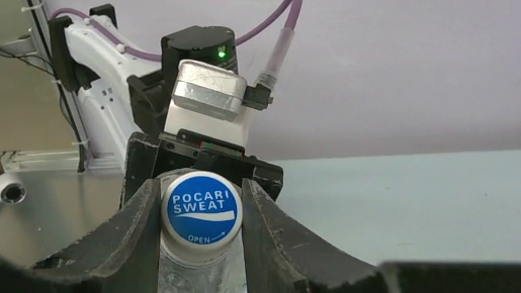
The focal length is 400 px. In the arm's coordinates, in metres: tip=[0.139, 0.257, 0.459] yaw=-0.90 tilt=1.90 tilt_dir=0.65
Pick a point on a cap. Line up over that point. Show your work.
Cap: pixel (200, 202)
Spot straight below the gripper: (212, 264)
Offset right in the image ≈ -0.001 m
Offset up in the image ≈ -0.007 m (measured in the arm's xy plane; from this camera angle, the point appears above the landing spot)
Image right, in the arm's axes = (cos(yaw), sin(yaw)) = (cos(-0.90), sin(-0.90)) = (0.622, -0.783)
Image up, in the arm's axes = (-sin(yaw), cos(yaw)) = (0.783, 0.622)
Move = offset right * image right + offset up * image up = -0.001 * (0.622, -0.783) + (-0.007) * (0.783, 0.622) = (-0.006, -0.004) m
Goal = tip + move = (0.139, 0.257) + (-0.006, -0.004) = (0.133, 0.253) m
Distance to move = sqrt((-0.006)^2 + (-0.004)^2) = 0.007 m
Lined up before the move (within 0.02 m)? 0.007 < 0.02, so yes
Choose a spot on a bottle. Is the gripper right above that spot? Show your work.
Bottle: pixel (200, 276)
Spot straight below the gripper: (212, 264)
Offset right in the image ≈ -0.005 m
Offset up in the image ≈ -0.008 m
Image right, in the arm's axes = (cos(yaw), sin(yaw)) = (cos(-0.90), sin(-0.90)) = (0.622, -0.783)
Image up, in the arm's axes = (-sin(yaw), cos(yaw)) = (0.783, 0.622)
Move = offset right * image right + offset up * image up = -0.005 * (0.622, -0.783) + (-0.008) * (0.783, 0.622) = (-0.009, -0.001) m
Goal = tip + move = (0.139, 0.257) + (-0.009, -0.001) = (0.130, 0.256) m
Distance to move = sqrt((-0.009)^2 + (-0.001)^2) = 0.009 m
Lined up (within 0.02 m)? 0.009 < 0.02, so yes
